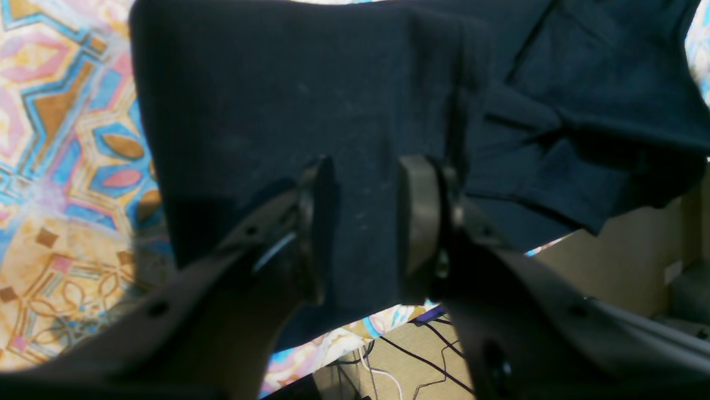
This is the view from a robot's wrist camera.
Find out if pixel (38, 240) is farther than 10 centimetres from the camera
yes
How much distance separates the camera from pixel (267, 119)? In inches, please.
7.4 inches
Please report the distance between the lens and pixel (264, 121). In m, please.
0.187 metres
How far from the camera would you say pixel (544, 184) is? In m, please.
0.268 metres
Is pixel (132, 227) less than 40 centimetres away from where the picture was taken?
yes
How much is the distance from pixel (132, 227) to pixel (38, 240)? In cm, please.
3.9 centimetres
